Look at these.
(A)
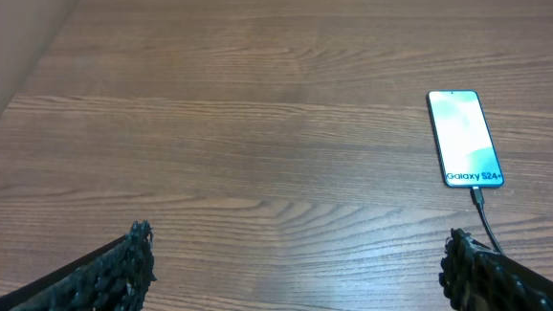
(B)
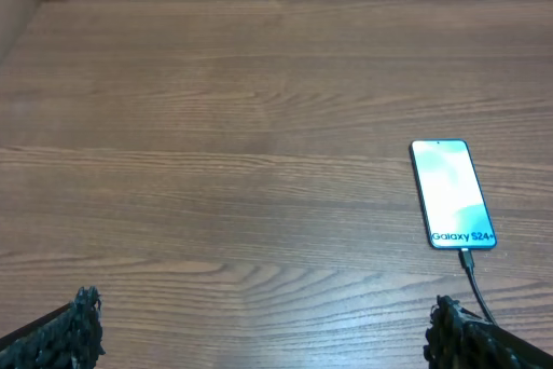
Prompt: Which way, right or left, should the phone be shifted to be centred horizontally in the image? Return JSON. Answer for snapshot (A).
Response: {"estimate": "left"}

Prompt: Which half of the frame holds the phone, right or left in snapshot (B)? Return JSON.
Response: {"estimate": "right"}

